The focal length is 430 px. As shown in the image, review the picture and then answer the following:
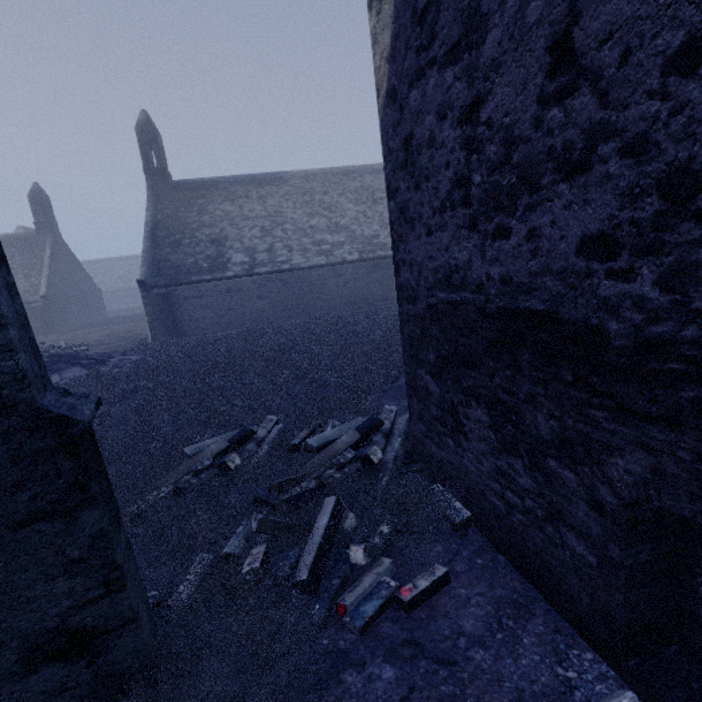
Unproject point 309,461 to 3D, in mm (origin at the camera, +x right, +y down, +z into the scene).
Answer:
(-523, 1430, 5490)

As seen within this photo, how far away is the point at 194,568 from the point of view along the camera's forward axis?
146 inches

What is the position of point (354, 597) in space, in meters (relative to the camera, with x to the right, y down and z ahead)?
(0.03, 2.12, 3.63)

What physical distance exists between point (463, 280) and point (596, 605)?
2.62 m

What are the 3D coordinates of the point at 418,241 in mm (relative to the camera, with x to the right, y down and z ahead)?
(726, -1161, 4611)

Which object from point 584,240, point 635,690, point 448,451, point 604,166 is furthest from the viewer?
point 448,451

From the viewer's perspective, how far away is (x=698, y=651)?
264cm

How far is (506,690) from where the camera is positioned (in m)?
2.81

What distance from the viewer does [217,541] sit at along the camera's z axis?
15.2 feet

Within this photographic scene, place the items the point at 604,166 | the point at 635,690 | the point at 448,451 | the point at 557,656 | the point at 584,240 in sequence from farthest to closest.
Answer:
the point at 448,451 > the point at 557,656 > the point at 635,690 > the point at 584,240 > the point at 604,166

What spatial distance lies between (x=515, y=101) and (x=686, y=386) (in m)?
1.96

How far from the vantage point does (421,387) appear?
5.27 m

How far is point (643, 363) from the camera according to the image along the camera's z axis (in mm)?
2190

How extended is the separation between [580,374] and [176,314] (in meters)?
23.1

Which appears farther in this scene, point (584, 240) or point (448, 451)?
point (448, 451)

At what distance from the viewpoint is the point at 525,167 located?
2.76 metres

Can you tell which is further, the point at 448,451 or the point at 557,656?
the point at 448,451

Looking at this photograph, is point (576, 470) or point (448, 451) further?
point (448, 451)

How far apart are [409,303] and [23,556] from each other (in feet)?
13.7

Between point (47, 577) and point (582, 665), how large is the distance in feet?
11.5

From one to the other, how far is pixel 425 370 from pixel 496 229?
7.17ft

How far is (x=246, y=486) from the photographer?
5.49 meters

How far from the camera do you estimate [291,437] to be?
6655 millimetres
